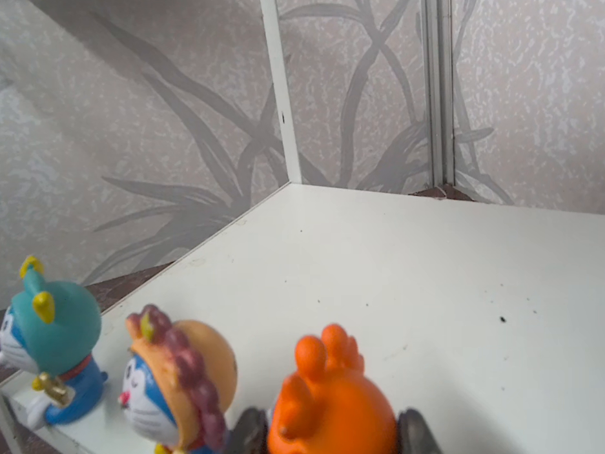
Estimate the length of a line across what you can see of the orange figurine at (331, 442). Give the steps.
True size ≈ 2.4 cm
Edges: (267, 442), (396, 444)
Size in the image = √((396 − 267)² + (444 − 442)²) = 129 px
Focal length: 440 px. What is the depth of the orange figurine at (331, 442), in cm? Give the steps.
Distance from the camera = focal length × true size ÷ size in the image = 440 × 2.4 ÷ 129 = 8.2 cm
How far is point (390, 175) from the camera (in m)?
0.739
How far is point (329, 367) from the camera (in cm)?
9.0
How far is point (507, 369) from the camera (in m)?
0.141
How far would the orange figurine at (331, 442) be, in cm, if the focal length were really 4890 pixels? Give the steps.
Distance from the camera = focal length × true size ÷ size in the image = 4890 × 2.4 ÷ 129 = 91.0 cm
